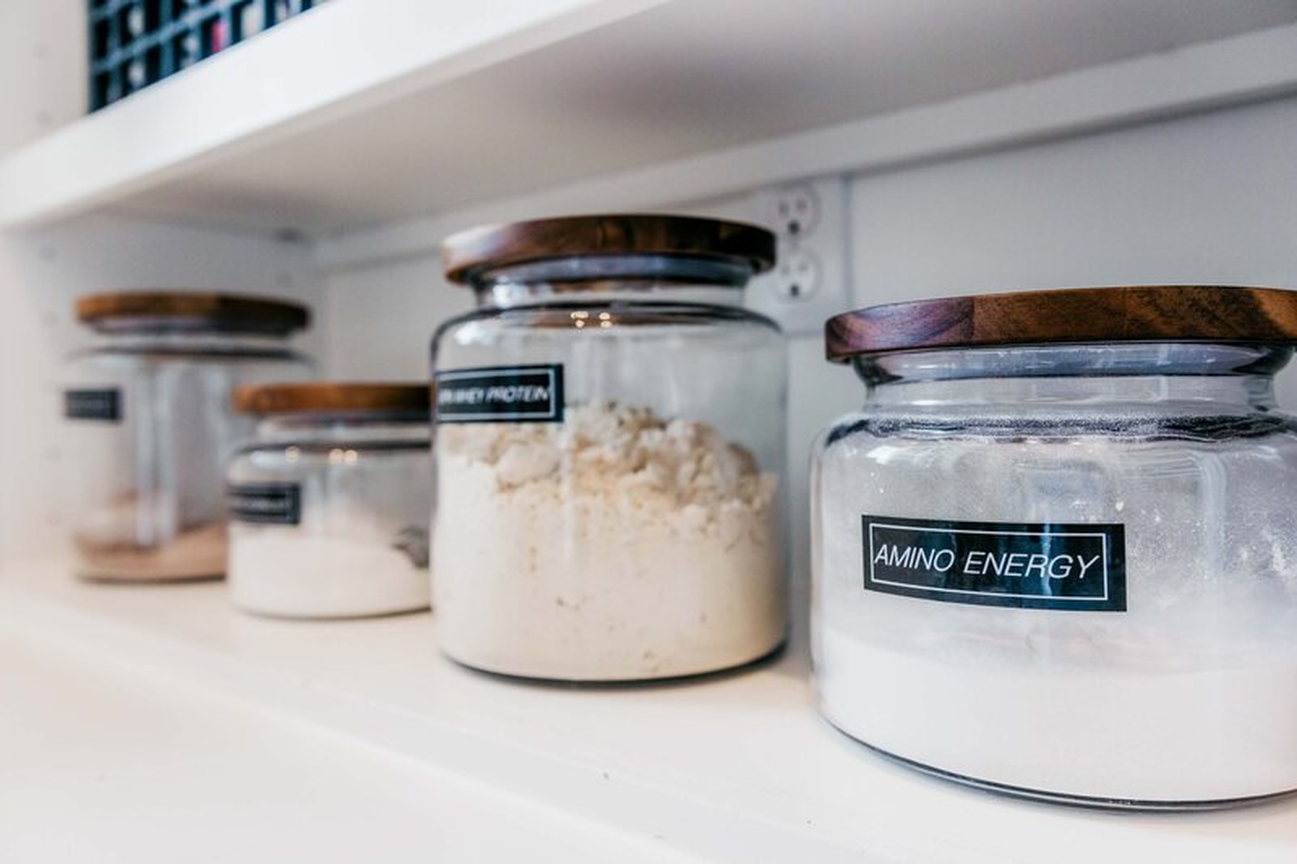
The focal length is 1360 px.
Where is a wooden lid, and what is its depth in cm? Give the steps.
Position in the image: (603, 243)
Endpoints: (441, 247), (772, 237)
Size in the image = √((772 - 441)² + (247 - 237)²) = 331 px
Real size ≈ 14.7 cm
Depth = focal length · real size / size in the image = 1360 · 14.7 / 331 = 60.4 cm
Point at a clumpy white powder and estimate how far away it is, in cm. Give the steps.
Position in the image: (605, 548)
Endpoints: (436, 532), (780, 564)
Size in the image = √((780 - 436)² + (564 - 532)²) = 345 px
Real size ≈ 15.6 cm
Depth = focal length · real size / size in the image = 1360 · 15.6 / 345 = 61.5 cm
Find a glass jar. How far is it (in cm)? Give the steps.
Position in the image: (608, 449)
Endpoints: (608, 680), (612, 216)
Size in the image = √((612 - 608)² + (680 - 216)²) = 464 px
Real size ≈ 21.3 cm
Depth = focal length · real size / size in the image = 1360 · 21.3 / 464 = 62.4 cm
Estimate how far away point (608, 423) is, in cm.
62.0
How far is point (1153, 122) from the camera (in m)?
0.655
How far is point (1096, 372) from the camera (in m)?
0.491
